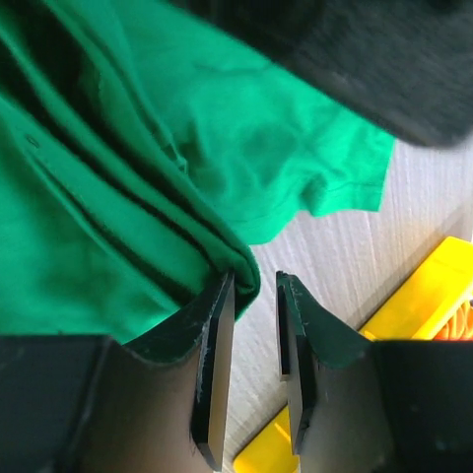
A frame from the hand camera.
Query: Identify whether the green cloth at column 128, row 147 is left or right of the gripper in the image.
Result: Left.
